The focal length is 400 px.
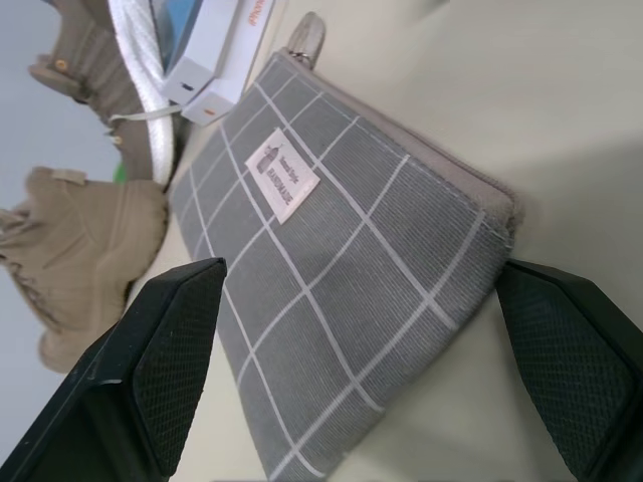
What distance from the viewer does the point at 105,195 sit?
1.303 ft

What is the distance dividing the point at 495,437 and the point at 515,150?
0.229ft

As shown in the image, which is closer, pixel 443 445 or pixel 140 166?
pixel 443 445

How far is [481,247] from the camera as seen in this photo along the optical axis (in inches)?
3.79

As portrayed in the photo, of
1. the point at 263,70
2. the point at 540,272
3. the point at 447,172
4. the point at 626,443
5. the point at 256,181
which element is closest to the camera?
the point at 626,443

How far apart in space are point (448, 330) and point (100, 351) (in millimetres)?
75

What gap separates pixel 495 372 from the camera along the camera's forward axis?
0.300ft

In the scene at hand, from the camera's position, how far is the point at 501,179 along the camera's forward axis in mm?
102

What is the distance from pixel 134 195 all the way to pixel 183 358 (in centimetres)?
38.3

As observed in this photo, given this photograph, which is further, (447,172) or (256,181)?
(256,181)

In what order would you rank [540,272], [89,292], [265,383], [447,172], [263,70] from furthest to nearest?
[89,292], [263,70], [265,383], [447,172], [540,272]

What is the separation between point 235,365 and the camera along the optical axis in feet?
0.527

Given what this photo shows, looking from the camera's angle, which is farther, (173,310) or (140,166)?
(140,166)

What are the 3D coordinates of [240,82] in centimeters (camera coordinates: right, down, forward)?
(-7.0, -14.1, 34.8)

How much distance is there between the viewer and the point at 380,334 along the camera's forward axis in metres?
0.110

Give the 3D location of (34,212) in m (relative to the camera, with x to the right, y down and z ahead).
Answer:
(-0.268, -0.029, 0.369)

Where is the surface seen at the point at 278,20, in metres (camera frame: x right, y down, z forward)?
(-0.033, -0.178, 0.315)

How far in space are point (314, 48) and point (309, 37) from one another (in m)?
0.016

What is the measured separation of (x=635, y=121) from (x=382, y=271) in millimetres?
69

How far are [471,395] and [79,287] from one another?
1.446 feet

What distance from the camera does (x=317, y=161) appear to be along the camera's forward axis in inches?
6.24

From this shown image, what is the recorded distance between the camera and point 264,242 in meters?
0.169

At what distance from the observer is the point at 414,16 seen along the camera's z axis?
155mm
